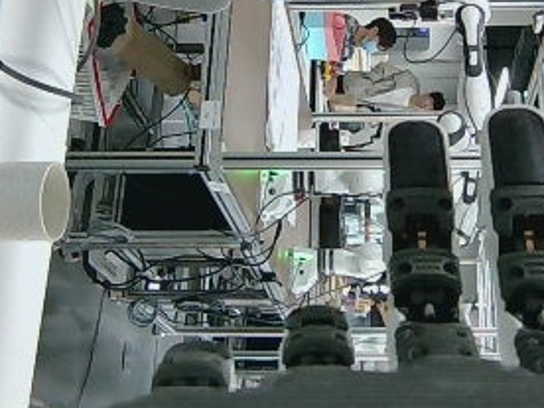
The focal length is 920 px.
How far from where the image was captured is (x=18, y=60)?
3.668ft

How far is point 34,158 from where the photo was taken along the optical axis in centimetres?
117.6

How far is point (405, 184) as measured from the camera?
0.899ft

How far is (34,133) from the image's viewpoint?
117.3 centimetres

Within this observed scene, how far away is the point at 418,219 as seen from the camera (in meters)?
0.265

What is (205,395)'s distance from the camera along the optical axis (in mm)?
128
